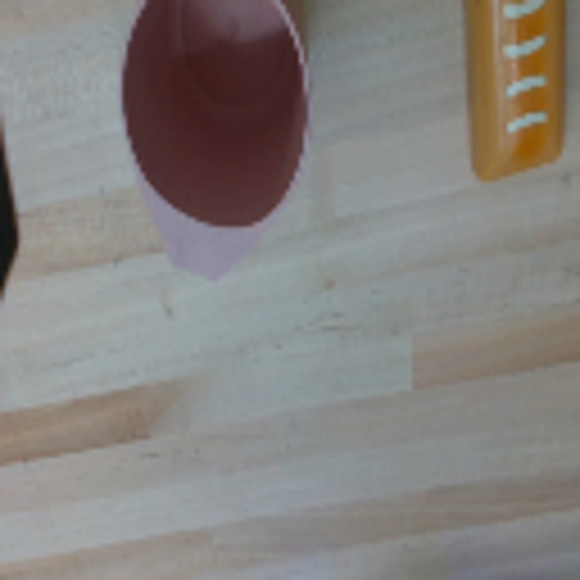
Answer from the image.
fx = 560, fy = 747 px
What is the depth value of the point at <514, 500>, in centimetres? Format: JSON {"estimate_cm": 46.1}
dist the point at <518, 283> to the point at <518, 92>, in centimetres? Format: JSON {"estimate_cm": 11.3}
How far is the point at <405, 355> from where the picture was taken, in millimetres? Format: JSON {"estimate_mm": 415}
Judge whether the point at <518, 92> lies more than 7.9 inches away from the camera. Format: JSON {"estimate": true}
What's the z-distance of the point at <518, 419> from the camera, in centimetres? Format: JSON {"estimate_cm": 43.4}
